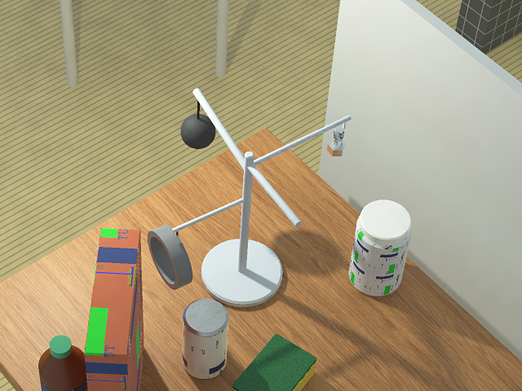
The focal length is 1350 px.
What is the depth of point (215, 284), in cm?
209.5
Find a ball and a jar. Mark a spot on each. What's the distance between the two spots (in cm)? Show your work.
Ball: pixel (197, 131), depth: about 201.7 cm
Jar: pixel (380, 248), depth: about 201.3 cm
Gap across the image: about 32.5 cm
Depth gap = 201.7 - 201.3 = 0.4 cm
Straight-line distance = sqrt(gap across the image^2 + depth gap^2) = sqrt(32.5^2 + 0.4^2) = 32.5 cm
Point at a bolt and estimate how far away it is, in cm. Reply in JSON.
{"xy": [337, 142], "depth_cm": 200.5}
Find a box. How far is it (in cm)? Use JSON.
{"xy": [116, 314], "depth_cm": 172.1}
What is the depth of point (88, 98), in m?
3.394
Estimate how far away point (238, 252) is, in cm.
213.7
